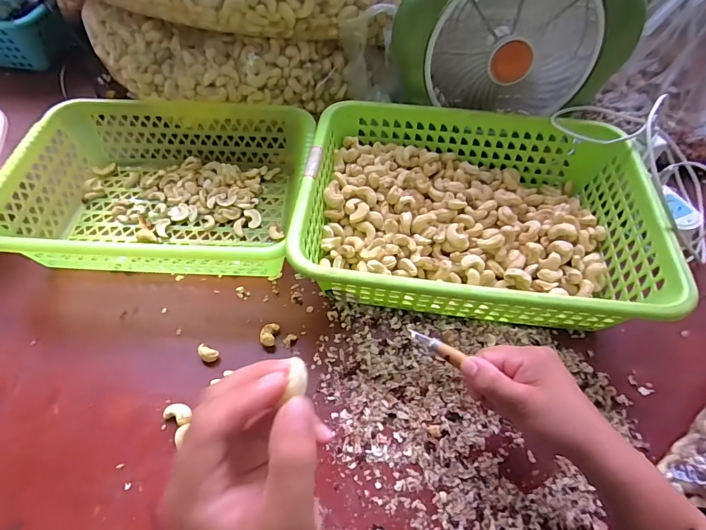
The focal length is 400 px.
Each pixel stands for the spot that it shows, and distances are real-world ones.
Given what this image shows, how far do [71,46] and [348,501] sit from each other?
790 mm

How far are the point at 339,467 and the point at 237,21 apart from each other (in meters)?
0.481

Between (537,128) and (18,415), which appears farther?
(537,128)

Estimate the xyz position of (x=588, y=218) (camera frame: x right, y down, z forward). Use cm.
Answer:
(26.5, -5.1, 47.0)

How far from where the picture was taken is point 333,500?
1.052ft

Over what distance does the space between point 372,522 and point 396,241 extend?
26.3 centimetres

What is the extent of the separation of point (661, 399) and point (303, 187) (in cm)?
40.0

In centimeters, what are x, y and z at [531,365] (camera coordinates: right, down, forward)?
(12.6, 7.2, 29.0)

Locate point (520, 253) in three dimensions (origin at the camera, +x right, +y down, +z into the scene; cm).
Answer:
(18.1, -1.1, 44.6)

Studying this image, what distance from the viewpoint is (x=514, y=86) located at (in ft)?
1.652

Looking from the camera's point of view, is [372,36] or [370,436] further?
[372,36]

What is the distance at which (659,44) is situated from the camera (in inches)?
22.82

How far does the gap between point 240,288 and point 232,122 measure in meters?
0.225

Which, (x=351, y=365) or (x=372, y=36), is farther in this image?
(x=372, y=36)

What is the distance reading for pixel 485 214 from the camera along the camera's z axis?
0.470 meters

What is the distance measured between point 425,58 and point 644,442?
450mm

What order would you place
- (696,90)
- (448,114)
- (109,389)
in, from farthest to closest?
(696,90), (448,114), (109,389)

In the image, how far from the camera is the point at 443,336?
0.414 m

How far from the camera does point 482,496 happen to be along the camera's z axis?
1.074ft

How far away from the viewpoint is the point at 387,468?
33.7 centimetres

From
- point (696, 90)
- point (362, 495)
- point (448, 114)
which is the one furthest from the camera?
point (696, 90)

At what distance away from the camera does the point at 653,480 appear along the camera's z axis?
26.5 centimetres

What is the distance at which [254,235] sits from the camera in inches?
18.98
